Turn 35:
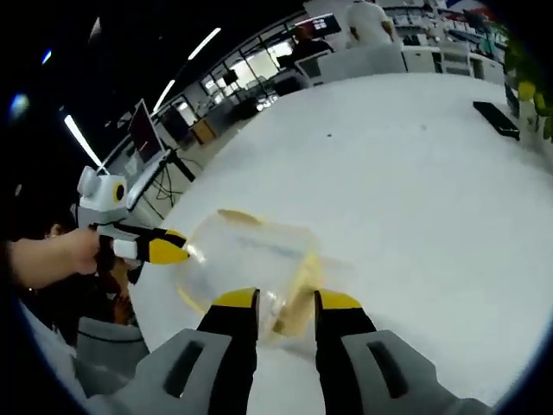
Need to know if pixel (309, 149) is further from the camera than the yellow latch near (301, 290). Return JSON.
{"answer": true}
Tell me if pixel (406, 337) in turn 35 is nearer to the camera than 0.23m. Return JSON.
{"answer": true}
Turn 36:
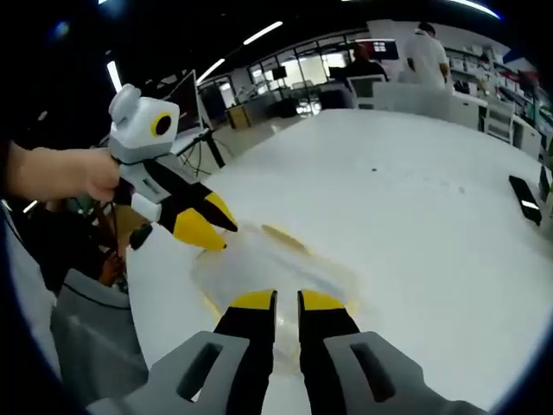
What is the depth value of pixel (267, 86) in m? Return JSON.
{"answer_m": 4.369}
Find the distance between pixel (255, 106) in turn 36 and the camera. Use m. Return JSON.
{"answer_m": 4.451}
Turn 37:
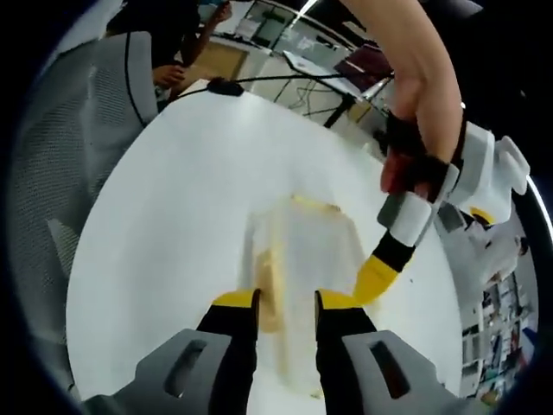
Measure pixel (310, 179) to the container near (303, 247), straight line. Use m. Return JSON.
{"answer_m": 0.143}
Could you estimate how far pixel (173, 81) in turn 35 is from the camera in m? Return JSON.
{"answer_m": 3.988}
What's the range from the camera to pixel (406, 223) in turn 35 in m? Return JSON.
{"answer_m": 0.177}
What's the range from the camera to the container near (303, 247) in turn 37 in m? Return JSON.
{"answer_m": 0.237}
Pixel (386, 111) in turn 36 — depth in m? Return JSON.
{"answer_m": 0.724}
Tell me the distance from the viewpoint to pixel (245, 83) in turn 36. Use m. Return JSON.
{"answer_m": 4.807}
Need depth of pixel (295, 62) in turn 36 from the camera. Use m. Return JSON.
{"answer_m": 4.179}
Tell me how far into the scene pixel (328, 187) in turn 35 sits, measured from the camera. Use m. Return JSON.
{"answer_m": 0.272}
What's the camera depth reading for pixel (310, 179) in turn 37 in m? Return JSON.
{"answer_m": 0.332}
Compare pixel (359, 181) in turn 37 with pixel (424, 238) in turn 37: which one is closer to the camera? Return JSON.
{"answer": "pixel (359, 181) in turn 37"}
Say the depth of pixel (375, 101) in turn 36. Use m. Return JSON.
{"answer_m": 0.764}
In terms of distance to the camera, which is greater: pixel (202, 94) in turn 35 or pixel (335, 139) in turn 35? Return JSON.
{"answer": "pixel (202, 94) in turn 35"}
